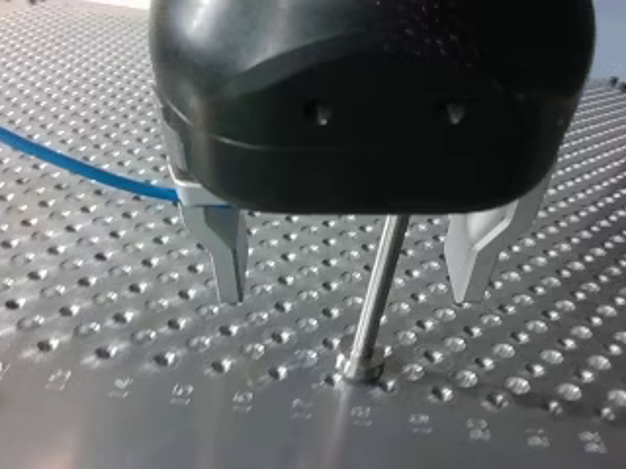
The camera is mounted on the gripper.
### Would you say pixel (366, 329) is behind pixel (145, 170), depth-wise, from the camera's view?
no

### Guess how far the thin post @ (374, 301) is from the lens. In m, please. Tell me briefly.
Around 0.203 m.

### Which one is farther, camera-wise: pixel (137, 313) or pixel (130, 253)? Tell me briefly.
I'd go with pixel (130, 253).

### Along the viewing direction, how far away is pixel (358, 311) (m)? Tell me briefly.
It's 0.249 m away.

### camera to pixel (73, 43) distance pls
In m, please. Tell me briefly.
0.569 m from the camera.

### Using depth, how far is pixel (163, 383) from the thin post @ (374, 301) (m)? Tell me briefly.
About 0.076 m.

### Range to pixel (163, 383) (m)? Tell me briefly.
That's 0.196 m.

